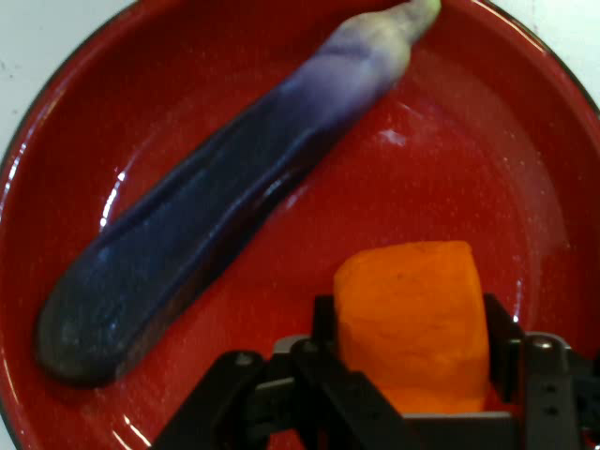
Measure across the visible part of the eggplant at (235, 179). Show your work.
Real size ≈ 3.7 cm
Edge pixels: (199, 145), (270, 211)
Size in the image = sqrt((270 - 199)^2 + (211 - 145)^2) = 97 px
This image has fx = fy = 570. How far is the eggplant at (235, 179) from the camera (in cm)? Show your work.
Depth = focal length * real size / size in the image = 570 * 3.7 / 97 = 21.7 cm
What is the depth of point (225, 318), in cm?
23.7
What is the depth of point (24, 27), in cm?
26.3
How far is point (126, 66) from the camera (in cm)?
22.7
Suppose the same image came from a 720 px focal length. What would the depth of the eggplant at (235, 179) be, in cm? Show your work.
Depth = focal length * real size / size in the image = 720 * 3.7 / 97 = 27.5 cm
